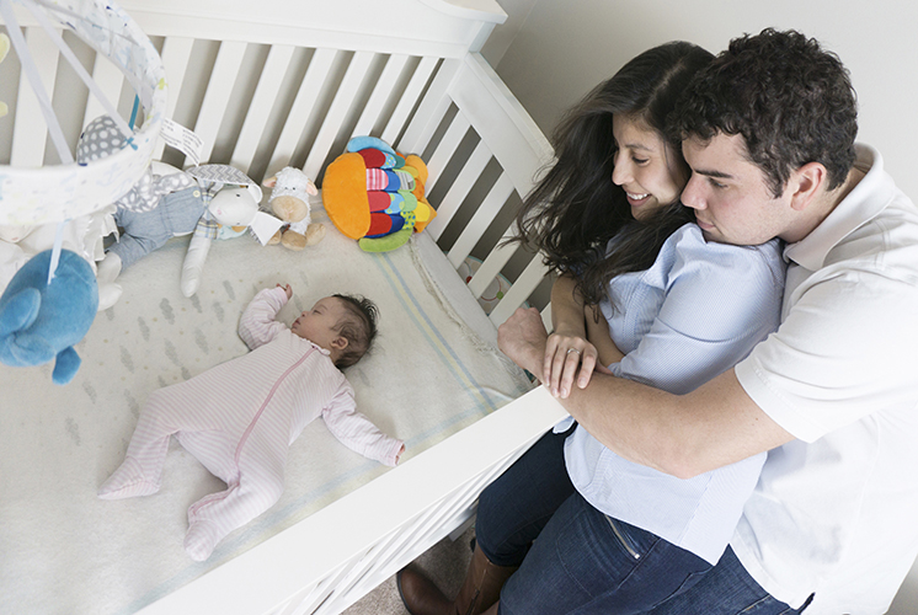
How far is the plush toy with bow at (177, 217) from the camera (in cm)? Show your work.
Endpoints: (99, 303), (261, 190)
True size ~ 41.4 cm
Apparent size = sqrt((261 - 99)**2 + (303 - 190)**2) = 198 px
Focal length ~ 610 px
Distance = focal length * true size / apparent size = 610 * 41.4 / 198 = 127.5 cm
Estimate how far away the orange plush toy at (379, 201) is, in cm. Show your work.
Endpoints: (376, 137), (376, 252)
True size ~ 28.8 cm
Apparent size = 252 - 137 = 115 px
Distance = focal length * true size / apparent size = 610 * 28.8 / 115 = 152.8 cm
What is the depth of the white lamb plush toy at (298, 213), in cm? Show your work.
Endpoints: (294, 167), (294, 250)
True size ~ 19.4 cm
Apparent size = 250 - 167 = 83 px
Distance = focal length * true size / apparent size = 610 * 19.4 / 83 = 142.6 cm
